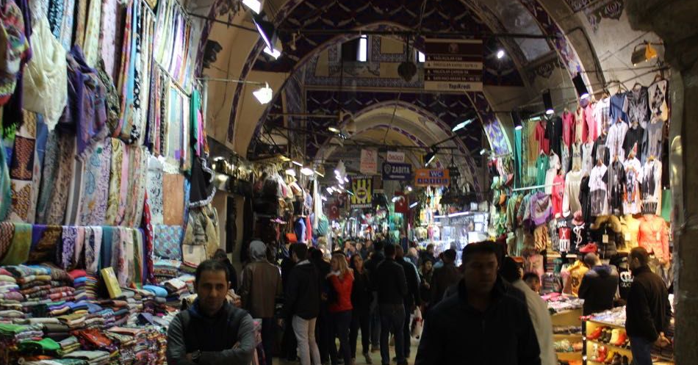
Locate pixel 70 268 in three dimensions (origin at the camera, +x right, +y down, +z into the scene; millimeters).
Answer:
(-1785, 550, 3972)

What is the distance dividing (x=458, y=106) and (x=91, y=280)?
50.4ft

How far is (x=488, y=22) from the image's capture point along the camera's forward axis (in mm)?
12369

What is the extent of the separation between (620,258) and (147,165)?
651 cm

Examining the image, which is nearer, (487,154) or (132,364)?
(132,364)

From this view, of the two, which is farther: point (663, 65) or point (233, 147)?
point (233, 147)

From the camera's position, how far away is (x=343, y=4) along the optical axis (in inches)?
519

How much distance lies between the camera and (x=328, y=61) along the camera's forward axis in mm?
18402

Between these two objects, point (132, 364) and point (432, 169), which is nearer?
point (132, 364)

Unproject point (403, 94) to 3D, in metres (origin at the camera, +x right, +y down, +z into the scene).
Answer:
(1.63, -2.66, 18.73)

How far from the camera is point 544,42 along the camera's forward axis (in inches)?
462

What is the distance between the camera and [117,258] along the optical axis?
4599 millimetres

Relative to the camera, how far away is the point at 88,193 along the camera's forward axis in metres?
4.31

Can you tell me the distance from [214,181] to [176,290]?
354cm

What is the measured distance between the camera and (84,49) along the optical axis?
4229 millimetres

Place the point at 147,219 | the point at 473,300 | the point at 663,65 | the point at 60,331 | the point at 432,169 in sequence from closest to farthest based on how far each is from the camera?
the point at 473,300 → the point at 60,331 → the point at 147,219 → the point at 663,65 → the point at 432,169

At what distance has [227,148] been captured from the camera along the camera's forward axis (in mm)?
9654

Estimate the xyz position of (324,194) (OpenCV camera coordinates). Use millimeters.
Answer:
(-1373, 656, 34682)

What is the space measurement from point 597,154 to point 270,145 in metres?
6.64

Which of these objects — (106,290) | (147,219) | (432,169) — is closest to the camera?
(106,290)

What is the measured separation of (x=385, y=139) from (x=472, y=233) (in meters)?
13.9

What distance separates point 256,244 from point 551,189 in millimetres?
6198

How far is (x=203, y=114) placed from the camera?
7573 mm
